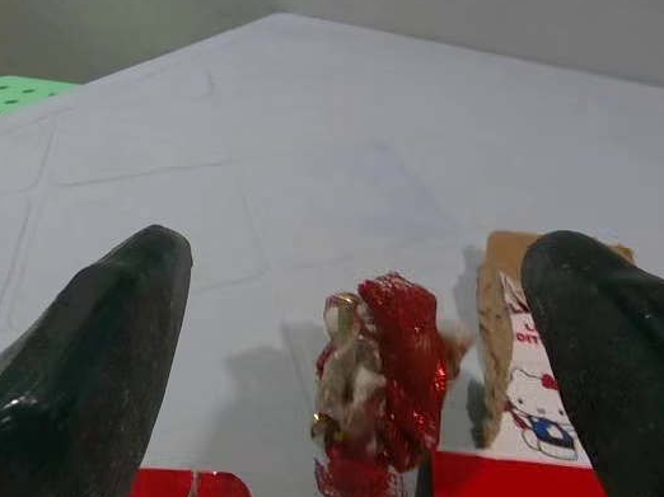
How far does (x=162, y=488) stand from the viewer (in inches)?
4.97

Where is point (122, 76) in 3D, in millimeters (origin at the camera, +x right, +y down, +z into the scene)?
(-170, -139, 403)

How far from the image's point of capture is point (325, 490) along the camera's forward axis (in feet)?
0.476

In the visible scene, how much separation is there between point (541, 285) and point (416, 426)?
65 millimetres

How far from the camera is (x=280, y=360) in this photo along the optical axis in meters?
0.198

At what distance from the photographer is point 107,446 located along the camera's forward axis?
0.065 metres

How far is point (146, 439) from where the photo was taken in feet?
0.265

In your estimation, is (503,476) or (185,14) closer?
(503,476)

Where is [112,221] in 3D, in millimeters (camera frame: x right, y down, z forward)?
(-110, -13, 252)

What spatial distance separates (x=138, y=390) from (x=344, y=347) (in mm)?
79

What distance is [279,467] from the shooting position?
16.5cm

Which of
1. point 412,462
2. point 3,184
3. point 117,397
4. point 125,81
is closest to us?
point 117,397

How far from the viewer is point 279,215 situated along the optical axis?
0.897 feet

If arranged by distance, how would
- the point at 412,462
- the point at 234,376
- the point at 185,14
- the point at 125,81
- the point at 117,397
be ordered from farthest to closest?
the point at 185,14 > the point at 125,81 > the point at 234,376 > the point at 412,462 > the point at 117,397

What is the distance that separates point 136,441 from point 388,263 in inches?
7.35

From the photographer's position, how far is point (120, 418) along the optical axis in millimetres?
68

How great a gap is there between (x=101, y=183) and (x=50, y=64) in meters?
0.725

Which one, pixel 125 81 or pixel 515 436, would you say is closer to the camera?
pixel 515 436

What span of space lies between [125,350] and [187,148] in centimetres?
27.1

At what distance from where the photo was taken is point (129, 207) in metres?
0.262

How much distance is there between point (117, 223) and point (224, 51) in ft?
0.948

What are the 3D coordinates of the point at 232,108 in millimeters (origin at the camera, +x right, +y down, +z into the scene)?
(-75, -104, 376)

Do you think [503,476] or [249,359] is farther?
[249,359]
